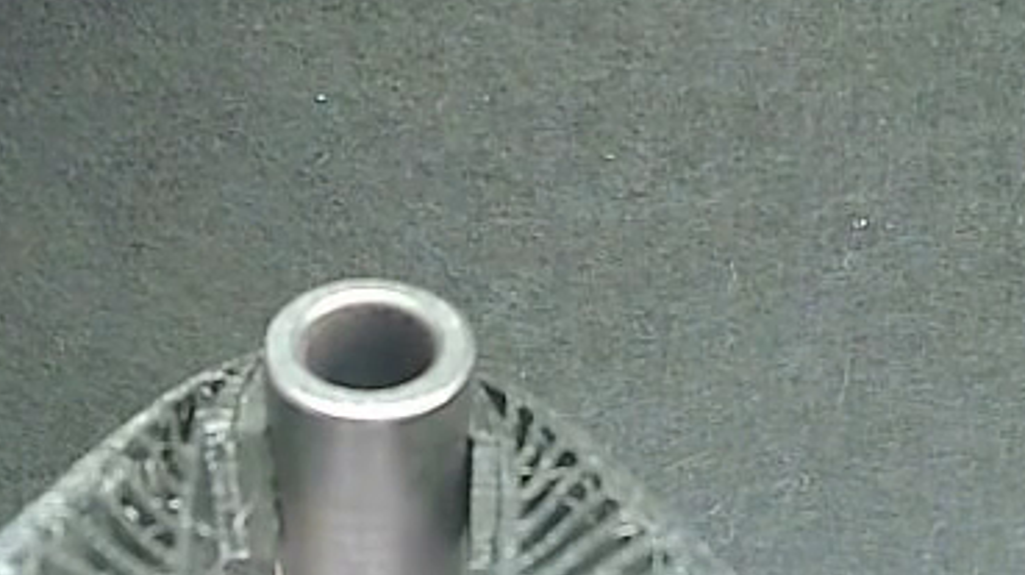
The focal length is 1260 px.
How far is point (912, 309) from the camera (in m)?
0.25
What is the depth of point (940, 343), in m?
0.25
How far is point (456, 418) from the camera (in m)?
0.12
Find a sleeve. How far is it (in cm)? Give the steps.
Pixel: (370, 540)
Edges: (273, 473), (470, 473)
Span in the image = 470 - 273 = 197 px
Physical span: about 1.9 cm
Depth = focal length * physical span / span in the image = 1260 * 1.9 / 197 = 12.2 cm
